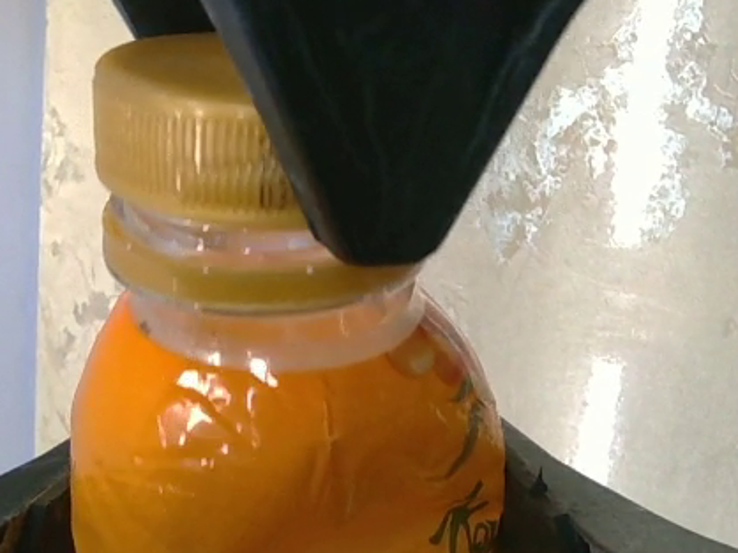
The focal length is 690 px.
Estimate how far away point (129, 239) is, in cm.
7.4
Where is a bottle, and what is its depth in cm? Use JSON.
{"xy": [290, 440], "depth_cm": 7.6}
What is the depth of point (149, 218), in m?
0.072
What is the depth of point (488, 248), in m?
0.416
